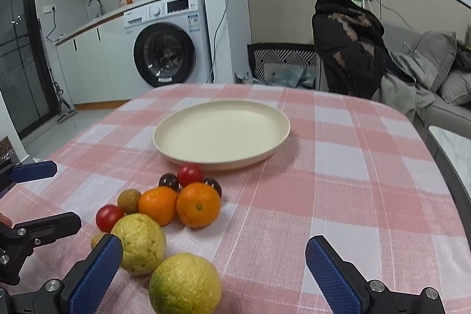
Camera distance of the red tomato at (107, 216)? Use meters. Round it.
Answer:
0.19 m, roughly.
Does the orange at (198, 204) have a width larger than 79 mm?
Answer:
no
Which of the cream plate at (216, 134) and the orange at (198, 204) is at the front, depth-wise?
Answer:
The closer one is the orange.
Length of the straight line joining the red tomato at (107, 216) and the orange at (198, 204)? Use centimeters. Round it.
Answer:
They're about 9 cm apart.
